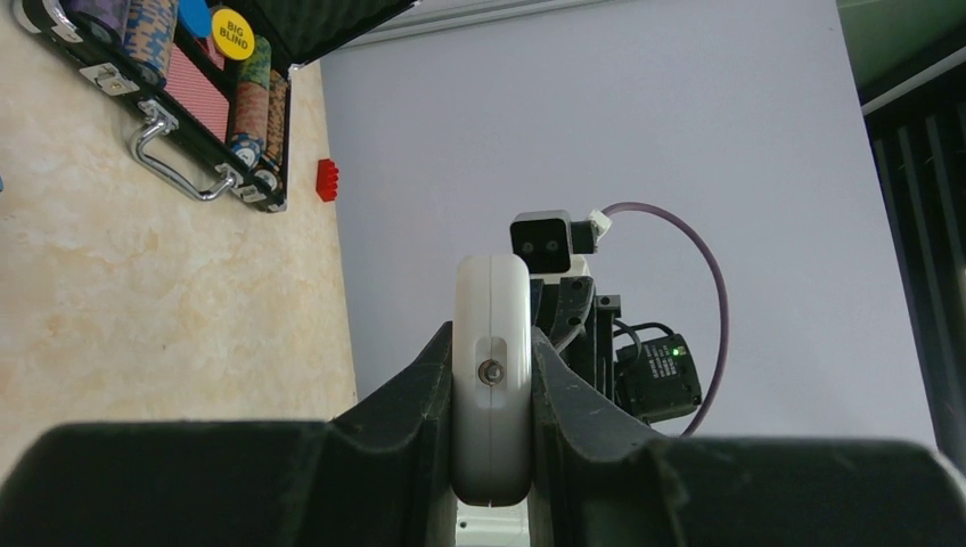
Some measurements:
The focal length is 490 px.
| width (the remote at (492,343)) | 0.016 m |
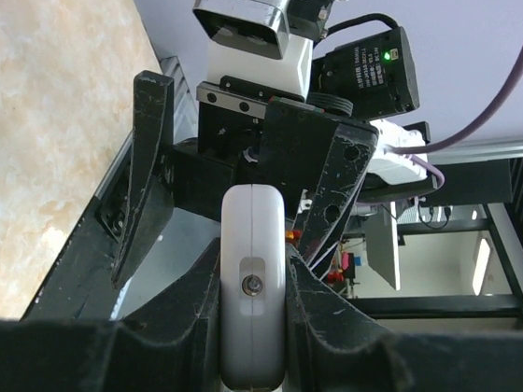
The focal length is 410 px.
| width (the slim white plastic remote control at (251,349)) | 0.016 m |
